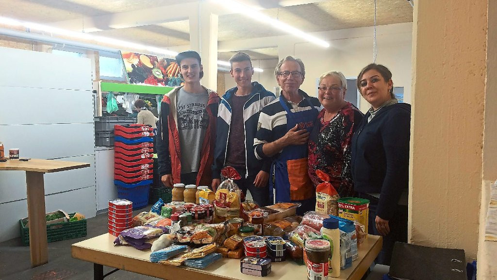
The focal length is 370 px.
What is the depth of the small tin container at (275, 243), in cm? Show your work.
Endpoints: (266, 243), (286, 243)
Actual size ~ 8.7 cm
Apparent size = 286 - 266 = 20 px
Depth = focal length * actual size / apparent size = 370 * 8.7 / 20 = 160.9 cm
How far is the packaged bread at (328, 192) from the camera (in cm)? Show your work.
Endpoints: (326, 173), (325, 214)
Actual size ~ 21.9 cm
Apparent size = sqrt((326 - 325)**2 + (214 - 173)**2) = 41 px
Depth = focal length * actual size / apparent size = 370 * 21.9 / 41 = 197.6 cm
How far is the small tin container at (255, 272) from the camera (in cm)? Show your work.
Endpoints: (240, 271), (270, 272)
Actual size ~ 12.4 cm
Apparent size = sqrt((270 - 240)**2 + (272 - 271)**2) = 30 px
Depth = focal length * actual size / apparent size = 370 * 12.4 / 30 = 152.9 cm
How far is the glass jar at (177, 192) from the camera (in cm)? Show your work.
Endpoints: (178, 183), (178, 201)
Actual size ~ 11.8 cm
Apparent size = 201 - 183 = 18 px
Depth = focal length * actual size / apparent size = 370 * 11.8 / 18 = 242.6 cm
